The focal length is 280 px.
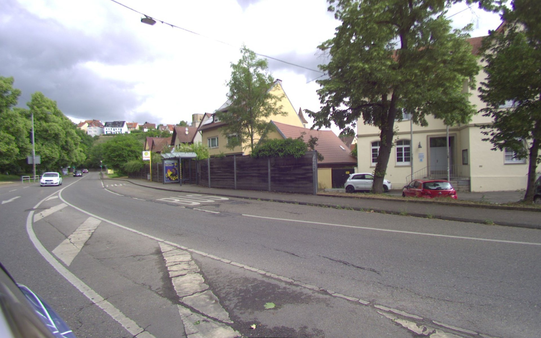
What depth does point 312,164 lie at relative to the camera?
13.3 metres

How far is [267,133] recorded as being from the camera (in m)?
18.3

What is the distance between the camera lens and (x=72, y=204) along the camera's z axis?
44.3ft

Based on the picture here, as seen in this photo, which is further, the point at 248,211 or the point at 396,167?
the point at 396,167

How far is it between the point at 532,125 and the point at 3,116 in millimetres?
47593

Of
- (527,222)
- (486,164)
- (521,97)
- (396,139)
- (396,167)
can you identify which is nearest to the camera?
(527,222)

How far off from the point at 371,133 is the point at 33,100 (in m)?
56.8

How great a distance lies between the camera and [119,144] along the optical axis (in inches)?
1852

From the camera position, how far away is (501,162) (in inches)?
747

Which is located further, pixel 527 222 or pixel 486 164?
pixel 486 164

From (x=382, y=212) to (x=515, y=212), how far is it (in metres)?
3.39

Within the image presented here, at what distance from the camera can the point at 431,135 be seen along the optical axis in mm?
22540

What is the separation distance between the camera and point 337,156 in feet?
109

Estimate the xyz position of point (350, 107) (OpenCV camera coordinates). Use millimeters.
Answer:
(5140, -3626, 17214)

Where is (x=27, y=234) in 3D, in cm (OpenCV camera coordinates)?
(-589, 160, 694)

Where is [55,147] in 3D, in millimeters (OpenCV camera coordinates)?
(-37321, -3603, 49790)

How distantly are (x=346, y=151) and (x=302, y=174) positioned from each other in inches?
979

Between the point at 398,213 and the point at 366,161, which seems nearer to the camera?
the point at 398,213

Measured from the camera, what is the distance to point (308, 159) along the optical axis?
13.5 metres

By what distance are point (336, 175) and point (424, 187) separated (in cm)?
1250

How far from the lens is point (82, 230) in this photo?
24.0 ft

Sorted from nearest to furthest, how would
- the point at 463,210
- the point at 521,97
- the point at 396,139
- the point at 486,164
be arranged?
the point at 463,210
the point at 521,97
the point at 396,139
the point at 486,164

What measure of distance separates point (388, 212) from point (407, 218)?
0.82 metres
